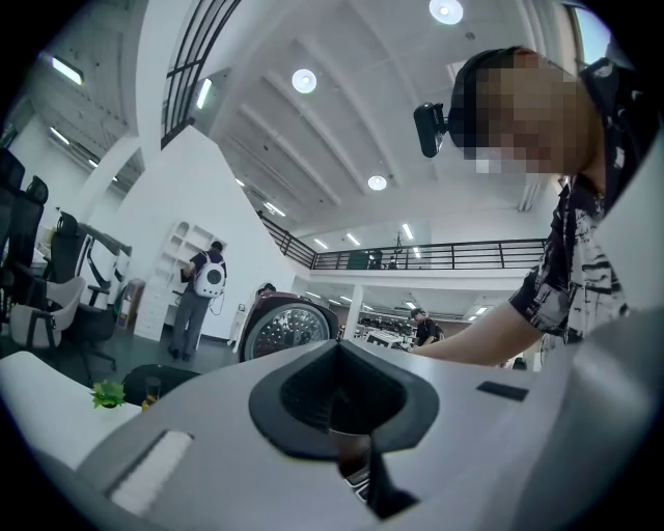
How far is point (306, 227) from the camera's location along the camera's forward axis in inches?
322.65

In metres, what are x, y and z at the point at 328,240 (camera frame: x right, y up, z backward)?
(-0.339, 1.334, -8.868)

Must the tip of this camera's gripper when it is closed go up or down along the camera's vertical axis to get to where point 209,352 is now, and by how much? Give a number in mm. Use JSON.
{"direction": "down", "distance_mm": 1404}

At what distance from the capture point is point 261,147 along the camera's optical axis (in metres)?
4.723

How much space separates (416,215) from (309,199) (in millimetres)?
4778

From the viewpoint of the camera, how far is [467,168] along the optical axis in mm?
3515

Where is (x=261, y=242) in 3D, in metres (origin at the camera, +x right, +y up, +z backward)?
(-1.638, 0.480, -3.339)

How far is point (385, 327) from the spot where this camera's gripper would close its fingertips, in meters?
4.600

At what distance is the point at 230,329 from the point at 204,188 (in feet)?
9.323

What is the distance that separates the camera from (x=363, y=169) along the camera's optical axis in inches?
205.65

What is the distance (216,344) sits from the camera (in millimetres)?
2334

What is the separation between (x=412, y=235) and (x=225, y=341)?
7.283 meters

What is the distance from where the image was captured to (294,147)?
478.8 cm

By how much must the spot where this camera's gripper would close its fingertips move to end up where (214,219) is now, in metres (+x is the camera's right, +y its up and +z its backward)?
(-2.267, 0.883, -2.356)

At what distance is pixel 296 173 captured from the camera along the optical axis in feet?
18.884

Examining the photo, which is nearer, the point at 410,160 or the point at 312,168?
the point at 410,160

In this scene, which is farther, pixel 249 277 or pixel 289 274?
pixel 289 274

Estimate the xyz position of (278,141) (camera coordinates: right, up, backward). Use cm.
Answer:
(-190.4, 417.2, -438.4)

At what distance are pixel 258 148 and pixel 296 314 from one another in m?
6.802

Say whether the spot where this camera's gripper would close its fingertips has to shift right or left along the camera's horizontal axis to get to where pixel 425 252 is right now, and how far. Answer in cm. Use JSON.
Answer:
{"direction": "right", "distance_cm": 274.1}

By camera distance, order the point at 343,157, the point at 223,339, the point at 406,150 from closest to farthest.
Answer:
the point at 223,339 → the point at 406,150 → the point at 343,157

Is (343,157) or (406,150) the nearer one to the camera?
(406,150)

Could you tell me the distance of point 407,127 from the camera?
3298 millimetres

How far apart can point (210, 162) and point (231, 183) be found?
24.89 inches

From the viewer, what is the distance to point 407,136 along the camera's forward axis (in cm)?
355.7

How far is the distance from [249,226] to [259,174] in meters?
4.486

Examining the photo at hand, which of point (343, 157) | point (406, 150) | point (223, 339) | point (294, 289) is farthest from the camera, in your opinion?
point (294, 289)
